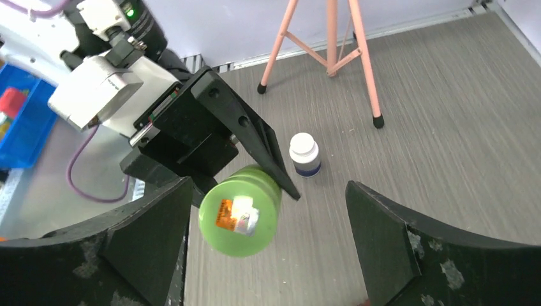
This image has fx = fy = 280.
[request] Relative to my fingertips, how far to the side is the white bottle located at (303, 146)? Give it in centimeters.
[reply] 5.3 cm right
[request] Would you say the green lid is left or right of the gripper?
[reply] Left
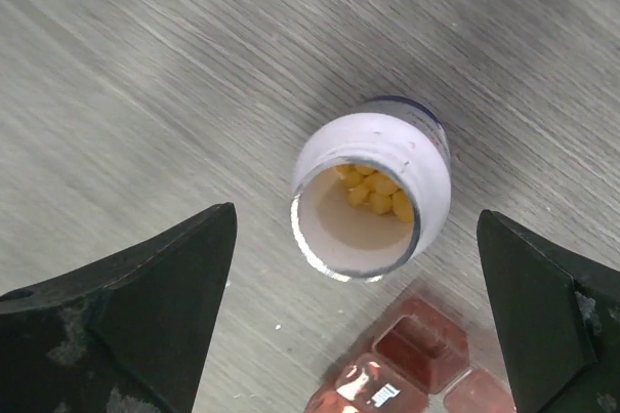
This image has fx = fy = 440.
[request] Relative to my fingertips, how far to the side is the white pill bottle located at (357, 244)? Give it in centimeters.
[reply] 0.2 cm right
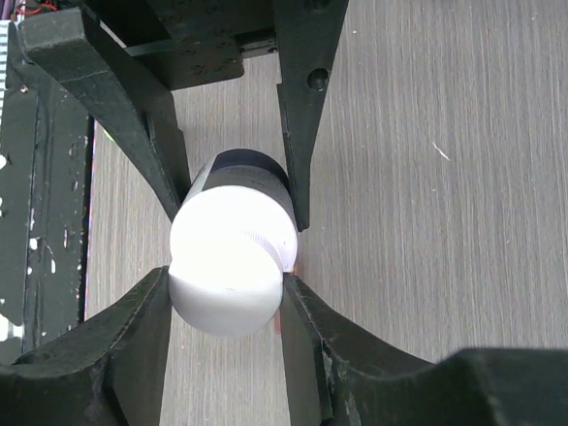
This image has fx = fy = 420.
[request] Relative to my fingertips, how far to the side is the white bottle? Give it in centimeters.
[reply] 0.4 cm right
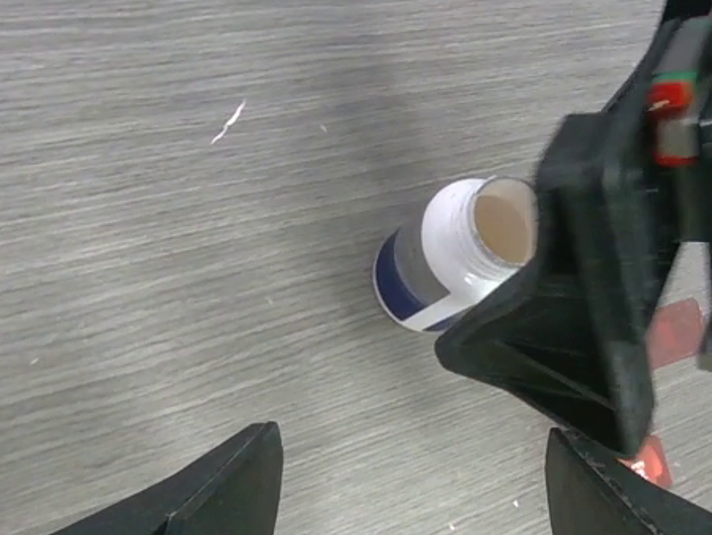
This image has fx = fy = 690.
[request] Relative to my fingertips, how far to the side is the white bottle located at (445, 261)? Give it in centimeters.
[reply] 1.1 cm right
